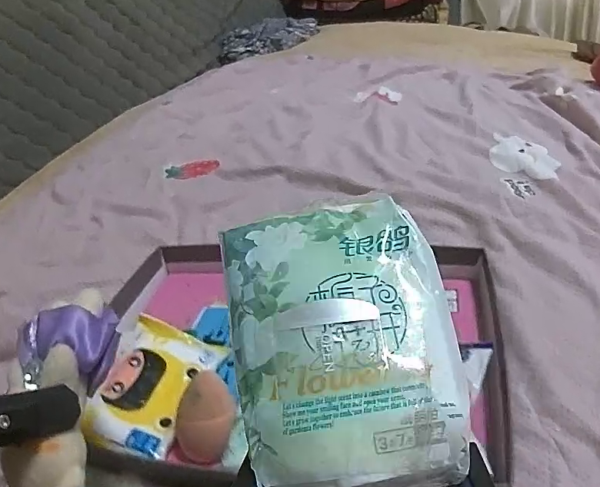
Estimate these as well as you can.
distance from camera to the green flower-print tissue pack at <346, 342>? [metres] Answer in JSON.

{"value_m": 0.101}

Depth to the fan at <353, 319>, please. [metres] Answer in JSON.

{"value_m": null}

